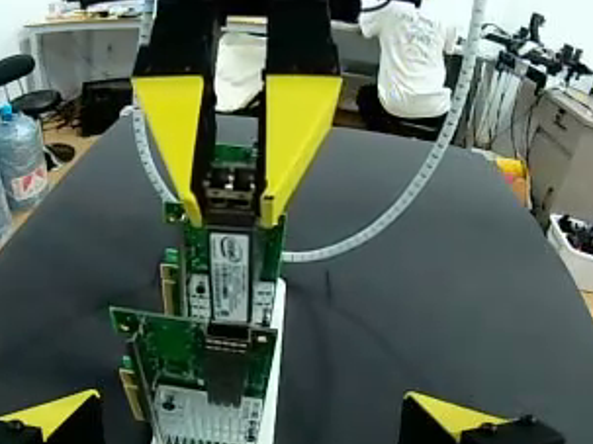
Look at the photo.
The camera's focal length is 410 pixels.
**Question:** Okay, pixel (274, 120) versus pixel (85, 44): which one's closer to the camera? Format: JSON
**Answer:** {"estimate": "pixel (274, 120)"}

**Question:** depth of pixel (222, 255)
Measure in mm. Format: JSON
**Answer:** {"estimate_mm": 132}

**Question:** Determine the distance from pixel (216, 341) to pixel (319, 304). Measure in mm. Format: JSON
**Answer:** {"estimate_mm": 241}

